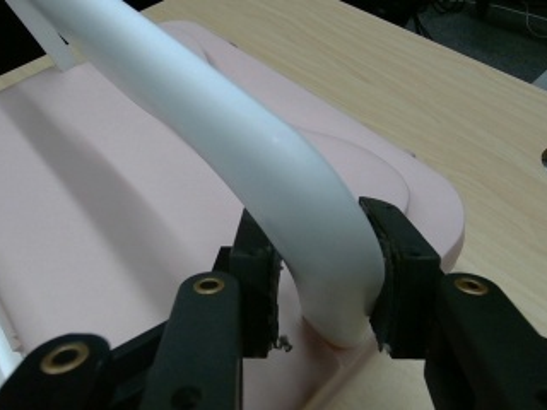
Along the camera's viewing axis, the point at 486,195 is 0.312 m out.
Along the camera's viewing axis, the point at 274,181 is 0.064 m out.
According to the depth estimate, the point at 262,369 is 0.090 m from the camera.
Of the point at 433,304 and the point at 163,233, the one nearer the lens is the point at 433,304.
